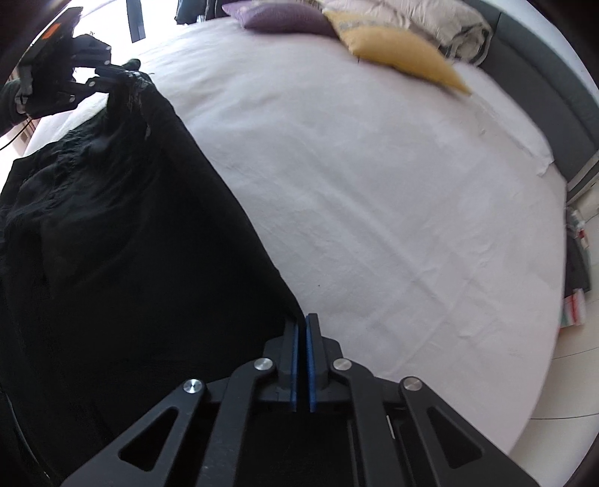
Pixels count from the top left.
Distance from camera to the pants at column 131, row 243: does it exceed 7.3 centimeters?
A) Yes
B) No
A) Yes
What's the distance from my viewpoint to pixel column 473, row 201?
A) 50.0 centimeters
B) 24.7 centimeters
B) 24.7 centimeters
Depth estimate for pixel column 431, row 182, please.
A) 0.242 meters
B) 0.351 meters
A) 0.242 meters
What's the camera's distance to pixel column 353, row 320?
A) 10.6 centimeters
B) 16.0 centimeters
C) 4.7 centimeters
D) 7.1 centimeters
B) 16.0 centimeters
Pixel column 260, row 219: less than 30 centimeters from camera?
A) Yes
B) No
A) Yes
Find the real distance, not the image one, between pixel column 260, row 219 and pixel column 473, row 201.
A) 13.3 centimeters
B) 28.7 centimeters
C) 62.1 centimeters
B) 28.7 centimeters
